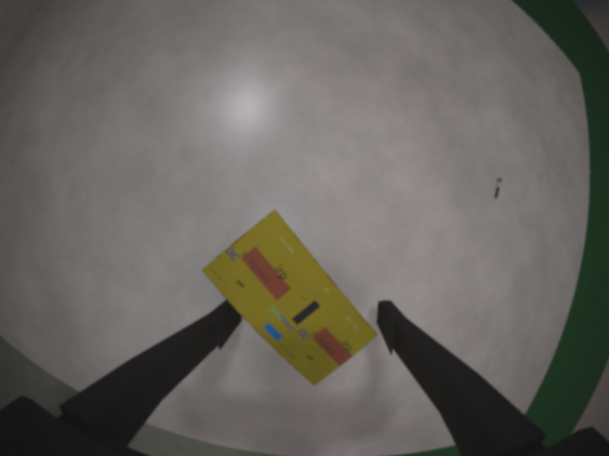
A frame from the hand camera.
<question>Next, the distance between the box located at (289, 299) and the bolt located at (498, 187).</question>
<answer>8.1 in</answer>
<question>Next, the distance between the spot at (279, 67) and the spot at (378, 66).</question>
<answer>3.0 in</answer>
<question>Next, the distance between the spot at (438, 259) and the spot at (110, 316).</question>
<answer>10.1 in</answer>
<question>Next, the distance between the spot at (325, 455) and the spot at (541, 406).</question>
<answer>95.6 in</answer>
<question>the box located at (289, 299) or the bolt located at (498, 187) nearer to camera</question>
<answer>the box</answer>
